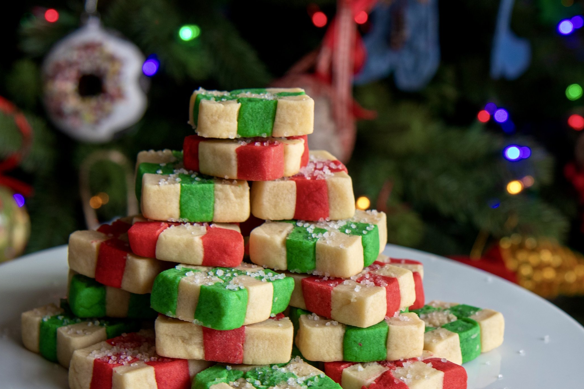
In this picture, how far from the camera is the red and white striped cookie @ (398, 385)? roughly 0.400m
